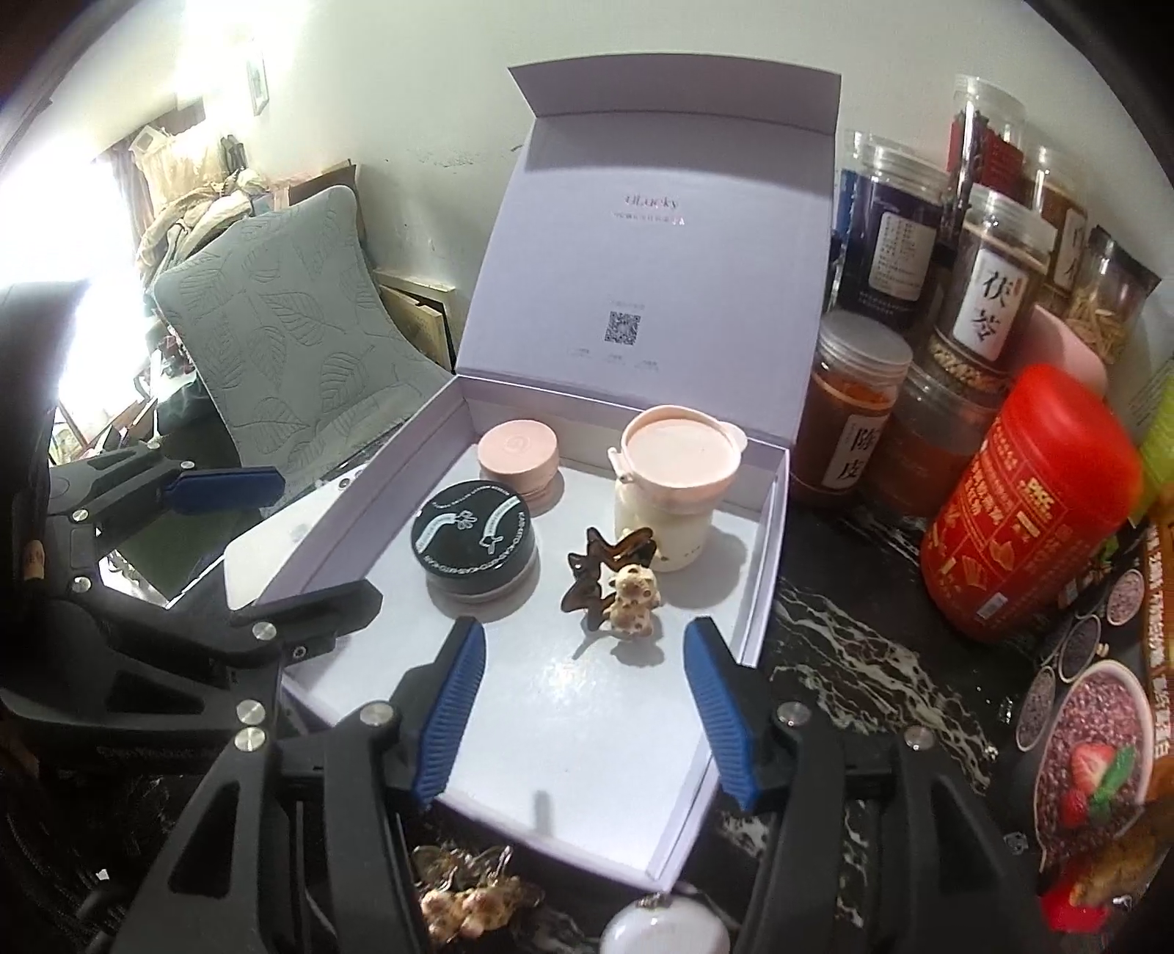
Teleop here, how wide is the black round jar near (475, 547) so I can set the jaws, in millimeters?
64 millimeters.
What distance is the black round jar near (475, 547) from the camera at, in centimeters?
22.8 centimeters.
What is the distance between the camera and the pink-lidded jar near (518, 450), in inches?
10.7 inches.
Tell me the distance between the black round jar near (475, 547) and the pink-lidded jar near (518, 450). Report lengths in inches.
2.9 inches.
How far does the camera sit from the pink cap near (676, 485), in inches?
7.7 inches.
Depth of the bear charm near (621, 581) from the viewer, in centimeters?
19.0 centimeters.
